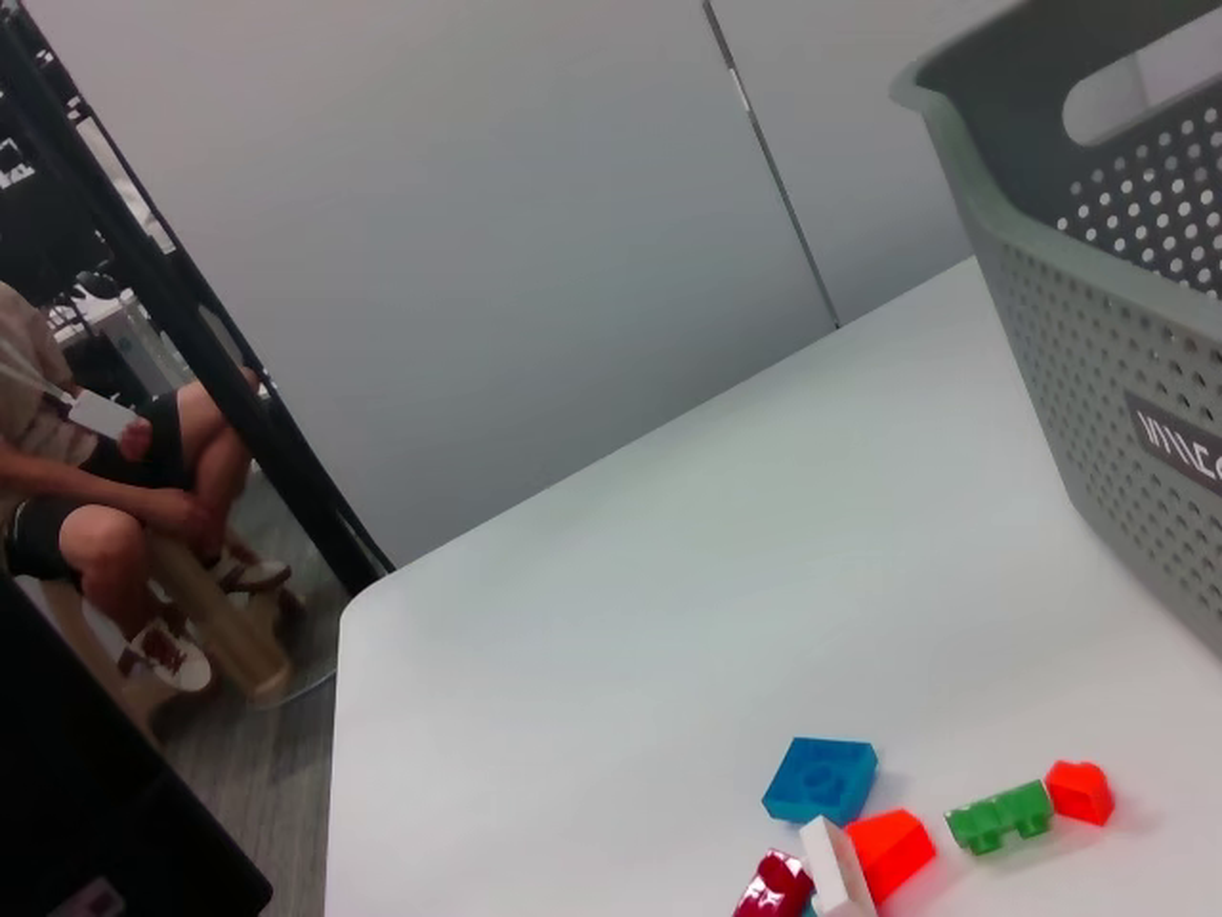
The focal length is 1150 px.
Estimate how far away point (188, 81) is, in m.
0.726
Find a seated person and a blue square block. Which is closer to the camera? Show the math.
Seated person: pixel (113, 480), depth ≈ 211.4 cm
Blue square block: pixel (823, 780), depth ≈ 40.0 cm
Comparison: 40.0 < 211.4
Closer to the camera: blue square block
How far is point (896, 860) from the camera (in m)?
0.355
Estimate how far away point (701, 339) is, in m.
0.823
